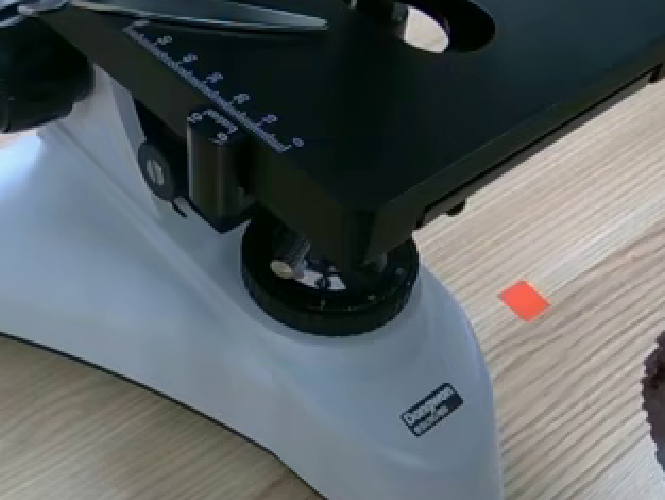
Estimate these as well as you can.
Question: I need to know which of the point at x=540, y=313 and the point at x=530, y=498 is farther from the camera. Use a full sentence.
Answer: Seen from the camera, of the point at x=540, y=313 and the point at x=530, y=498 the further one is the point at x=540, y=313.

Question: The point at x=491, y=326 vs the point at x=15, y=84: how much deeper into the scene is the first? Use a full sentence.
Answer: The depth of the point at x=491, y=326 exceeds that of the point at x=15, y=84 by 13.3 centimetres.

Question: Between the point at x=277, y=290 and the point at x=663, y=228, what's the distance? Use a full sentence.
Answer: The distance from the point at x=277, y=290 to the point at x=663, y=228 is 26.7 centimetres.

